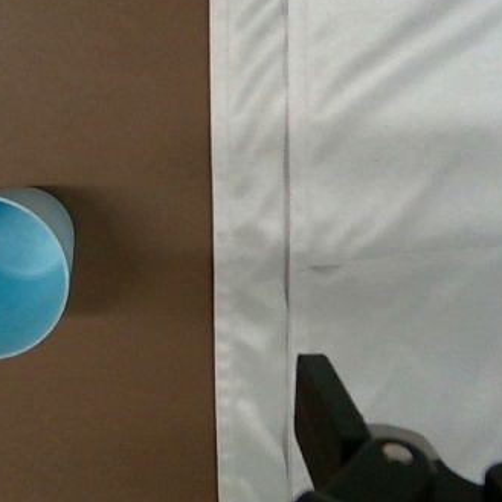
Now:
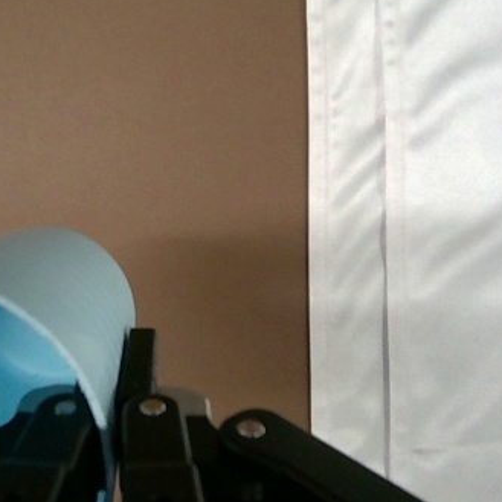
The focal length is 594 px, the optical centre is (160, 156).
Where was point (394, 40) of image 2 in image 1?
out of view
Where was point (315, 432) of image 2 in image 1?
[216, 256]
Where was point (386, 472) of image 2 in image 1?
[285, 289]
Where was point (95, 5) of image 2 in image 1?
out of view
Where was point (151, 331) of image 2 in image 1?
on the gripper
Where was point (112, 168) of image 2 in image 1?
out of view
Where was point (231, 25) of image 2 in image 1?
out of view
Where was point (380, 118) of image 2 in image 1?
out of view
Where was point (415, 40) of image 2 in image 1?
out of view
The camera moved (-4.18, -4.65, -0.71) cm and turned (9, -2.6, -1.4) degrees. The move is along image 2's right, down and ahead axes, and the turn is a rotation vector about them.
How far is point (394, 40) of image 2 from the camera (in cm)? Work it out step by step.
Match in image 1: out of view, so can't triangulate
Depth by eye ≈ 34.1 cm
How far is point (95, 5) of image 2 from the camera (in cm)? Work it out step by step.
Match in image 1: out of view, so can't triangulate
Depth by eye ≈ 35.4 cm
